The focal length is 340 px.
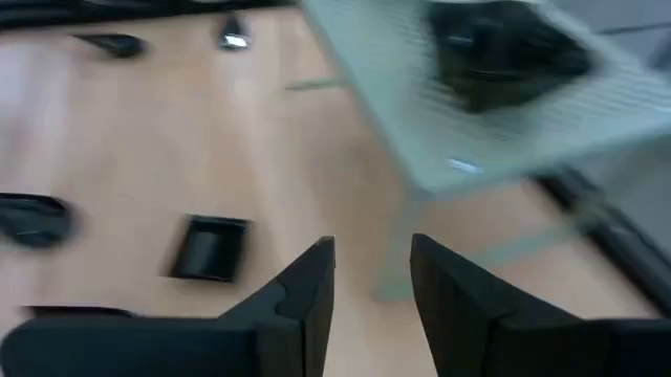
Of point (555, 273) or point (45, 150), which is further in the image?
point (45, 150)

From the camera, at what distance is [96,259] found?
0.975 feet

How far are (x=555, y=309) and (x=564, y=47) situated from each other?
211 mm

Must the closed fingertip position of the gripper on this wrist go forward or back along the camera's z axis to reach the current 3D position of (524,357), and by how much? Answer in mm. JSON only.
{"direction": "back", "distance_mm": 58}

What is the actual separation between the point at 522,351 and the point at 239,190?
0.332 meters

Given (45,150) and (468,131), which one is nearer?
(468,131)

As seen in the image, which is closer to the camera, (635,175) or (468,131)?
(468,131)

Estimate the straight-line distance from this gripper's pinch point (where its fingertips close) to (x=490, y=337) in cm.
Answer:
5.3

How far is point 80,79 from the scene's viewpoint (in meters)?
0.455

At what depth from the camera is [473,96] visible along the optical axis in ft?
0.652

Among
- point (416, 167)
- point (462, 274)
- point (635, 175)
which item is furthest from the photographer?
point (635, 175)

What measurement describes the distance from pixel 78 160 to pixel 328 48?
1.001ft

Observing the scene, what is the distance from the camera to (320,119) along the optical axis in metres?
0.433

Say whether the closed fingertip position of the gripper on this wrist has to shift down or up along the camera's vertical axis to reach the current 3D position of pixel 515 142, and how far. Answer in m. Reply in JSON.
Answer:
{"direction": "up", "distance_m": 0.047}

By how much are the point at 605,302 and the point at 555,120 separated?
0.639 feet

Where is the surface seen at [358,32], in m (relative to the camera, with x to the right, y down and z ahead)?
(0.017, -0.127, 0.270)

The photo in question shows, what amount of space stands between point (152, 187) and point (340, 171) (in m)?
0.198

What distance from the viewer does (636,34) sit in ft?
8.274

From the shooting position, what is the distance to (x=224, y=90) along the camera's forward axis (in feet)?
1.507

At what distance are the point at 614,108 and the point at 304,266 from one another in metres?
0.257

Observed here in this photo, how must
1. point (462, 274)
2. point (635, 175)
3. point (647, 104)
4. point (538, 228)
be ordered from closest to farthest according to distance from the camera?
point (462, 274) < point (647, 104) < point (635, 175) < point (538, 228)

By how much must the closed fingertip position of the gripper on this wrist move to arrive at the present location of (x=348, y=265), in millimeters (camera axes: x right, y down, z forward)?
(0, 49, 200)

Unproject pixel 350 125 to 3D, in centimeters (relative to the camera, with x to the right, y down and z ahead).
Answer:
(1.8, -8.4, 42.9)

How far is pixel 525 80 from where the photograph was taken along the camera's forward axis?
0.608ft

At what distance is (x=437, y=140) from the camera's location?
196mm

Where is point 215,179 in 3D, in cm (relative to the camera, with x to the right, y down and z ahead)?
(-12.9, -1.3, 36.2)

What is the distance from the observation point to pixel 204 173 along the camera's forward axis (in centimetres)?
36.6
